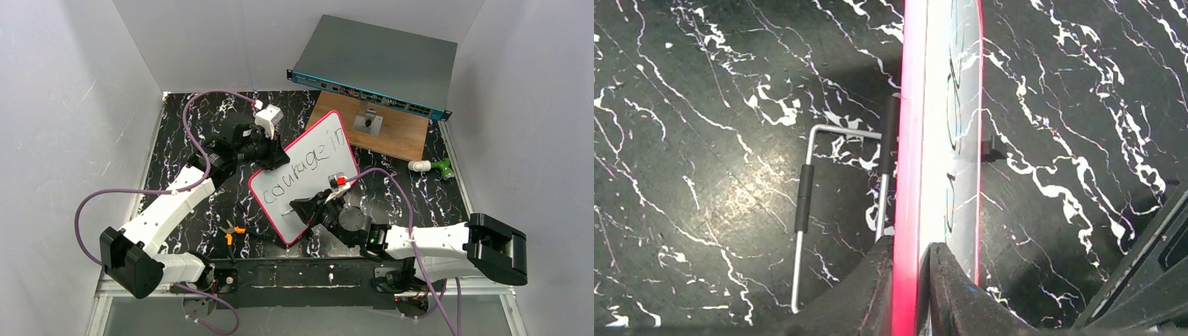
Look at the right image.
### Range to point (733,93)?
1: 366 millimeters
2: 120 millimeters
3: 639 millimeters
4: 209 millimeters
1

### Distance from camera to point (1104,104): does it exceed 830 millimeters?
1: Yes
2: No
2

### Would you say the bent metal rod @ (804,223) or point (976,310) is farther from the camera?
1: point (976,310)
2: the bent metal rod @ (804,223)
2

